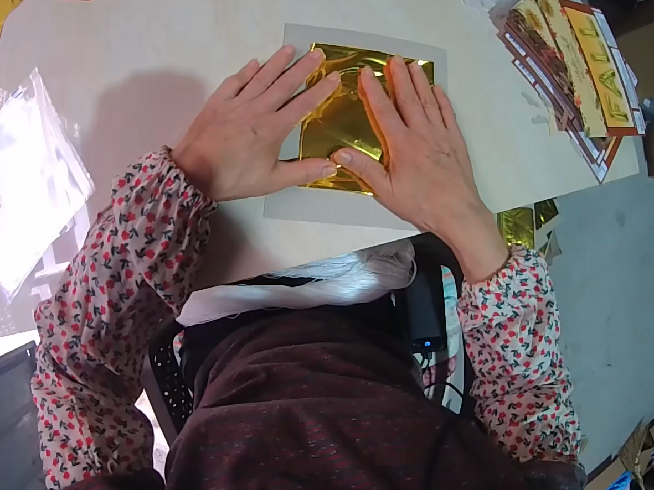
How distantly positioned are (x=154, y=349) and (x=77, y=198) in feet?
0.885

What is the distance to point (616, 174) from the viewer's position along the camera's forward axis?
329 millimetres

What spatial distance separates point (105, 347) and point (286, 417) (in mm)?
161

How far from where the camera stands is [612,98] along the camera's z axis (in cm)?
28.8

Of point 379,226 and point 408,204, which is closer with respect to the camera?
point 408,204

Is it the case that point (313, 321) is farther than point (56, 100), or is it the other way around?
point (313, 321)

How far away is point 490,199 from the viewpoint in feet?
1.017

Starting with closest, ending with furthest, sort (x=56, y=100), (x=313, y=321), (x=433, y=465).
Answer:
(x=433, y=465) → (x=56, y=100) → (x=313, y=321)

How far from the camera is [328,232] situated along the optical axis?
301mm

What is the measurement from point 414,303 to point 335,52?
17.49 inches

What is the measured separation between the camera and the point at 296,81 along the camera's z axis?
0.274 metres

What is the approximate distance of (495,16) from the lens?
11.85 inches

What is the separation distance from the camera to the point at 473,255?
10.52 inches

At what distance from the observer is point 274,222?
29.4 centimetres

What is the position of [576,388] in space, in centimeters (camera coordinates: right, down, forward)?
(133.1, 76.0, 132.1)

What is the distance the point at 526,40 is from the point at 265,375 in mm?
475

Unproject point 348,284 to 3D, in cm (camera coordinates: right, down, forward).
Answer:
(3.0, 5.4, 46.7)

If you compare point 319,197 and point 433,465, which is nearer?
point 433,465

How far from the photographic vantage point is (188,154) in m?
0.234

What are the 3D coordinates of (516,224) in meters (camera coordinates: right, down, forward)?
(0.513, -0.057, 0.819)

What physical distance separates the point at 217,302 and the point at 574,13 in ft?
2.158

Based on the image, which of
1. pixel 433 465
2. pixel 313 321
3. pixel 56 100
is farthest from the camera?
pixel 313 321

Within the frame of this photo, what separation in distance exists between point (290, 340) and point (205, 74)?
328 mm
